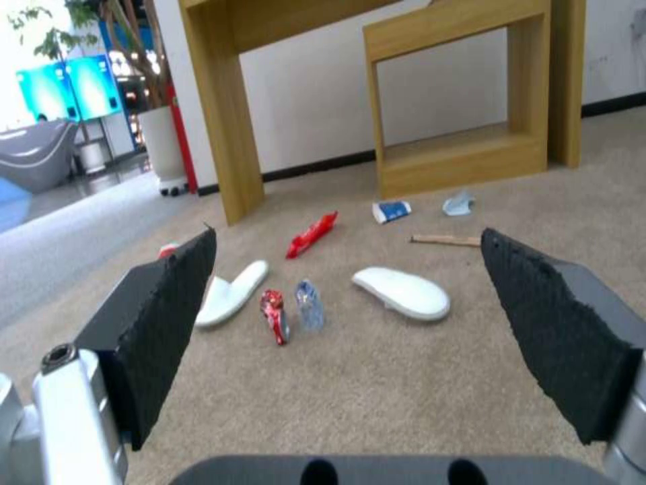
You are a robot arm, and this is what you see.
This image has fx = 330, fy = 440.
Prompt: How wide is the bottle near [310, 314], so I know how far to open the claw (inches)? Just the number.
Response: 2.3

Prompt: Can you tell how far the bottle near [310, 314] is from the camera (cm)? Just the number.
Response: 68.9

